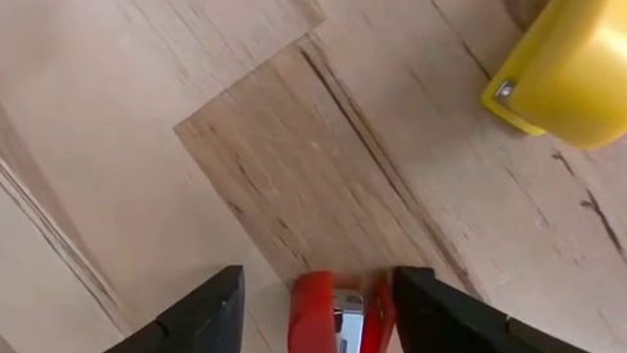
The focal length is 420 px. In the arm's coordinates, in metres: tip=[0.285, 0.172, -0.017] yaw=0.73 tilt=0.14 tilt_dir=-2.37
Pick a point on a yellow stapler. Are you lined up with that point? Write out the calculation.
Yellow stapler: at (586, 60)
Going straight down, the gripper lands at: (324, 282)
Offset right in the picture ≈ 0.042 m
Offset up in the picture ≈ 0.055 m
Picture right, in the arm's axes = (cos(yaw), sin(yaw)) = (cos(0.73), sin(0.73)) = (0.745, 0.667)
Picture up, in the arm's axes = (-sin(yaw), cos(yaw)) = (-0.667, 0.745)
Move = offset right · picture right + offset up · picture up = 0.042 · (0.745, 0.667) + 0.055 · (-0.667, 0.745) = (-0.005, 0.069) m
New position = tip + move = (0.285, 0.172) + (-0.005, 0.069) = (0.280, 0.241) m
Length of the move = √((-0.005)² + 0.069²) = 0.069 m
Lined up (within 0.02 m)? 0.069 ≥ 0.02, so no
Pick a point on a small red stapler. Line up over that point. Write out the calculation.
Small red stapler: at (341, 348)
Going straight down, the gripper lands at: (324, 282)
Offset right in the picture ≈ 0.005 m
Offset up in the picture ≈ -0.011 m
Picture right, in the arm's axes = (cos(yaw), sin(yaw)) = (cos(0.73), sin(0.73)) = (0.745, 0.667)
Picture up, in the arm's axes = (-sin(yaw), cos(yaw)) = (-0.667, 0.745)
Move = offset right · picture right + offset up · picture up = 0.005 · (0.745, 0.667) + (-0.011) · (-0.667, 0.745) = (0.011, -0.005) m
New position = tip + move = (0.285, 0.172) + (0.011, -0.005) = (0.296, 0.167) m
Length of the move = √(0.011² + (-0.005)²) = 0.012 m
Lined up already (within 0.02 m)? 0.012 < 0.02, so yes
